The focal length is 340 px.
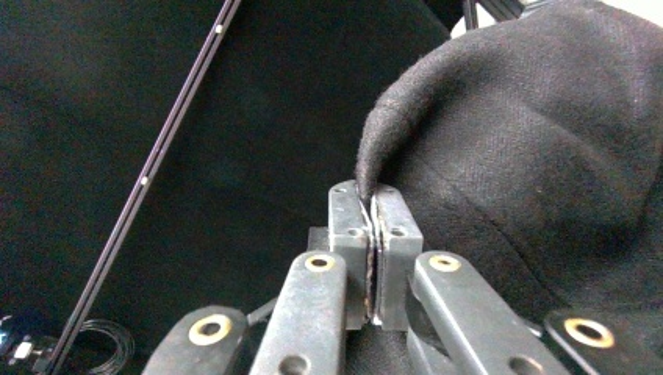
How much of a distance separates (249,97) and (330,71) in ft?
1.02

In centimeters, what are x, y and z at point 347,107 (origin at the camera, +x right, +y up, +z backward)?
(6.5, 30.6, -129.8)

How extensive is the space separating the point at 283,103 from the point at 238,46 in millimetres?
238

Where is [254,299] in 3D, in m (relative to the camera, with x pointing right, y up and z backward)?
(-0.309, -0.451, -1.364)

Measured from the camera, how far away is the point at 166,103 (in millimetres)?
1080

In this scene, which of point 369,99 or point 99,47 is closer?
point 99,47

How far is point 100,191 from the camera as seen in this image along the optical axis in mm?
1082

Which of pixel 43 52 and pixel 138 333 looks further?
pixel 138 333

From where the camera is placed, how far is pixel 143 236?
116.4 cm

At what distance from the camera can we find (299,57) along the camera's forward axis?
1.20 meters

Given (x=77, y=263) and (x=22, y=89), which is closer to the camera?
(x=22, y=89)

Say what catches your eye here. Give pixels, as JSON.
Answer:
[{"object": "cap", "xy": [530, 157]}]

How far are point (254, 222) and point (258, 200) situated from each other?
0.09 metres

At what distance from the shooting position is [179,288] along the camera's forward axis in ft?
4.12

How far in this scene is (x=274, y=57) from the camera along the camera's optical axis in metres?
1.17

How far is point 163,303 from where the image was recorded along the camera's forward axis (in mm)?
1251

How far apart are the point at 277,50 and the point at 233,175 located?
462mm

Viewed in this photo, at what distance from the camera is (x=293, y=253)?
4.493ft
